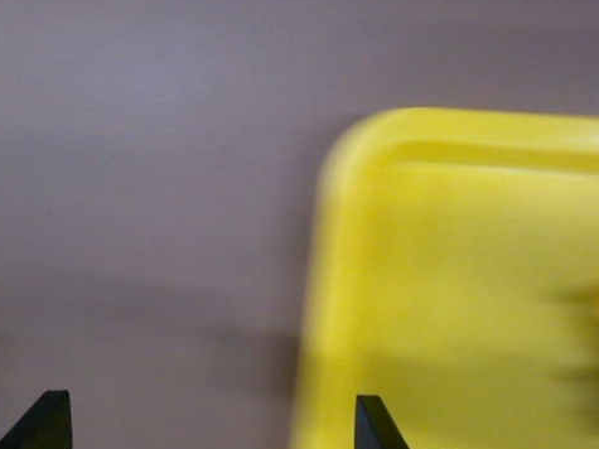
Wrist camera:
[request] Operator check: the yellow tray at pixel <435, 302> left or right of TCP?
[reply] Right
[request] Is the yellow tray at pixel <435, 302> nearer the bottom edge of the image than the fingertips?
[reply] No
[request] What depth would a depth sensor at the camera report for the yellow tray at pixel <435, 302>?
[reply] Approx. 25.1 cm
